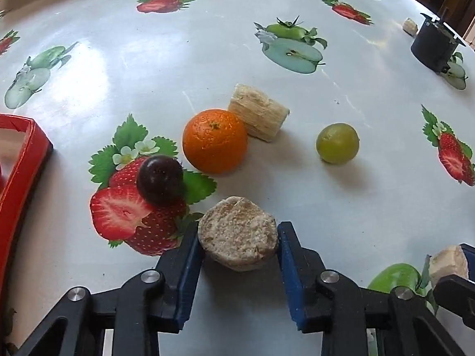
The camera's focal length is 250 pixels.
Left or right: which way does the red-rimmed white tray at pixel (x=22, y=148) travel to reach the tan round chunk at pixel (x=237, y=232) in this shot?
Right.

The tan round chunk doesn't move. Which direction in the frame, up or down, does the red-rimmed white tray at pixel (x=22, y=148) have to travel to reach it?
Down.

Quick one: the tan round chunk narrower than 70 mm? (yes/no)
Yes.

